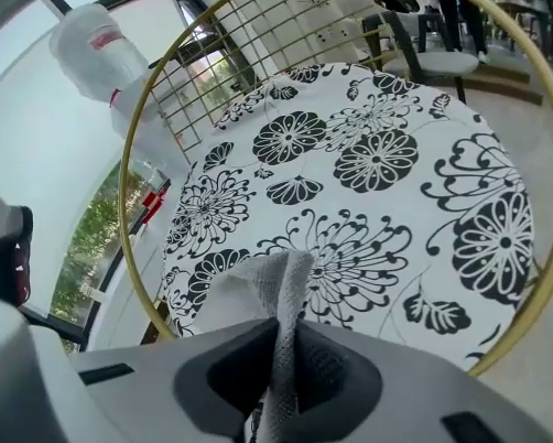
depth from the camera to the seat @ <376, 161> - 145 mm
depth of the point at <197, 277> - 183 mm
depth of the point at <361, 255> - 120 mm
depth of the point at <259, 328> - 79 mm
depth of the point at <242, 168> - 252 mm
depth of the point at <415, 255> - 93 mm
